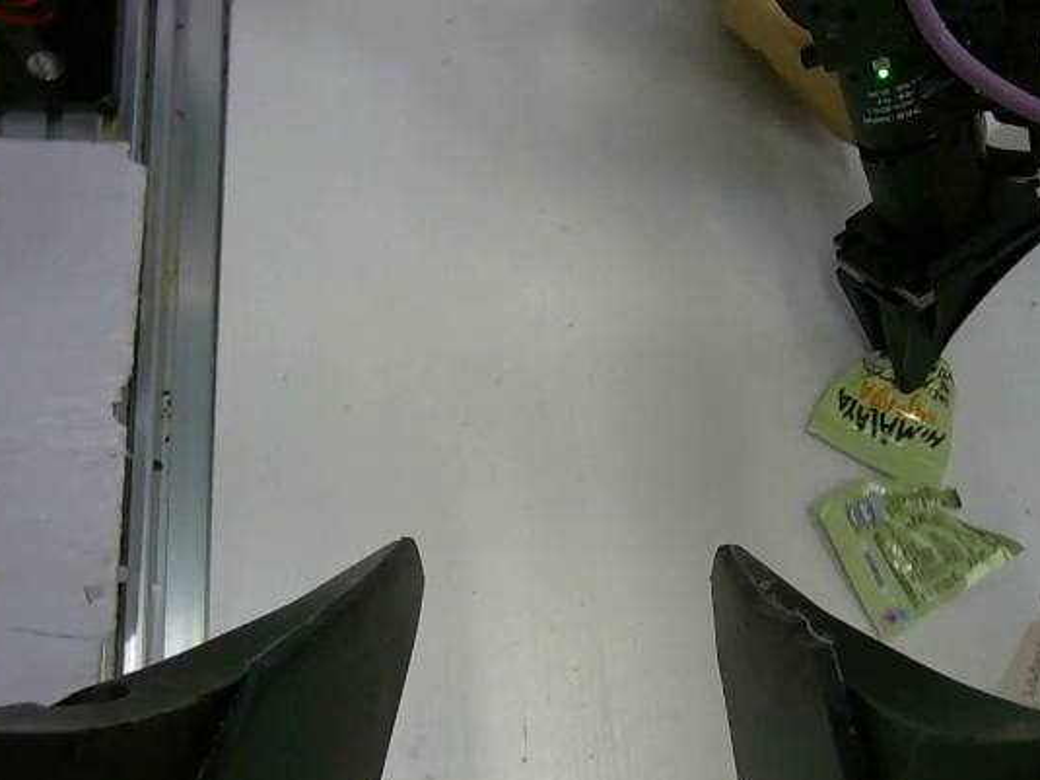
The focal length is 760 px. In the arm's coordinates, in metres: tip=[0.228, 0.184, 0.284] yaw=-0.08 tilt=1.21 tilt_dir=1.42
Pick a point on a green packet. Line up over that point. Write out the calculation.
Green packet: at (910, 555)
Going straight down, the gripper lands at: (483, 664)
Gap right in the picture ≈ 0.248 m
Gap up in the picture ≈ 0.069 m
Picture right, in the arm's axes = (cos(yaw), sin(yaw)) = (cos(-0.08), sin(-0.08)) = (0.997, -0.080)
Picture up, in the arm's axes = (-sin(yaw), cos(yaw)) = (0.080, 0.997)
Move = gap right · picture right + gap up · picture up = 0.248 · (0.997, -0.080) + 0.069 · (0.080, 0.997) = (0.253, 0.049) m
Target = tip + move = (0.228, 0.184) + (0.253, 0.049) = (0.481, 0.233) m
Length of the move = √(0.253² + 0.049²) = 0.258 m
Already lined up (within 0.02 m)? 0.258 ≥ 0.02, so no
